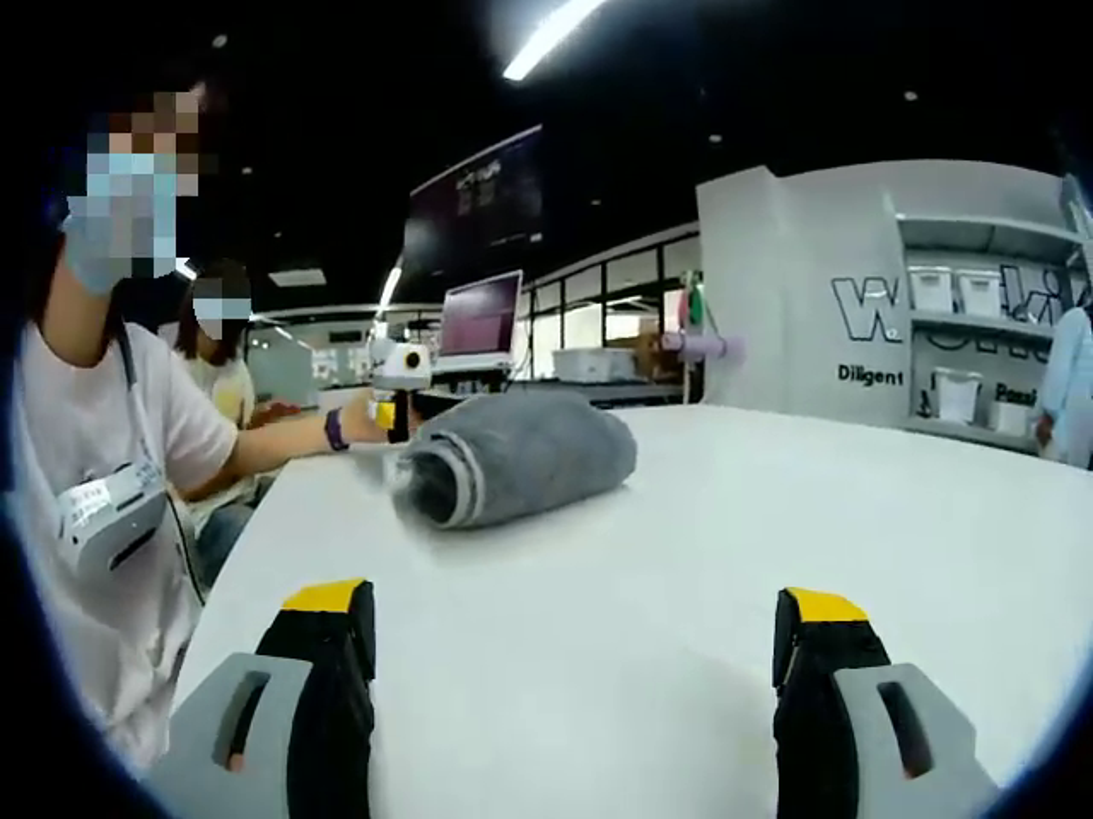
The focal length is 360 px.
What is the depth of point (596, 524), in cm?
26.6
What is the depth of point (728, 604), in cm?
15.7
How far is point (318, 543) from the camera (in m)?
0.20
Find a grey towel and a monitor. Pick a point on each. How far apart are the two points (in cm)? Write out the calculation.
Grey towel: at (509, 456), depth ≈ 24.6 cm
Monitor: at (480, 311), depth ≈ 96.2 cm
Offset across the image ≈ 40.5 cm
Depth offset = 96.2 − 24.6 = 71.6 cm
Straight-line distance = √(offset across the image² + depth offset²) = √(40.5² + 71.6²) = 82.3 cm
